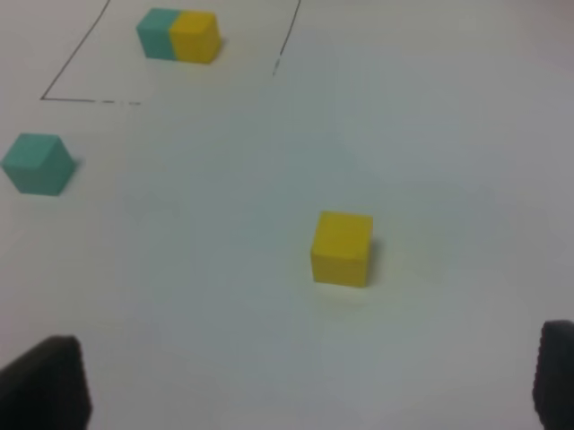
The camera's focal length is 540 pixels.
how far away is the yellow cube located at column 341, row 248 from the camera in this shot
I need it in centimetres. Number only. 38.6
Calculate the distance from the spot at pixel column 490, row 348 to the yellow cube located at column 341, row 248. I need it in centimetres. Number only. 11.9
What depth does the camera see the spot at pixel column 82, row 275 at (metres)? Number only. 0.437
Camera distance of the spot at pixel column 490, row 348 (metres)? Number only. 0.368
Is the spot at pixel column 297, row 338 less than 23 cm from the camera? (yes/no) no
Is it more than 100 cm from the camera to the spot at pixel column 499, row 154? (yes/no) no
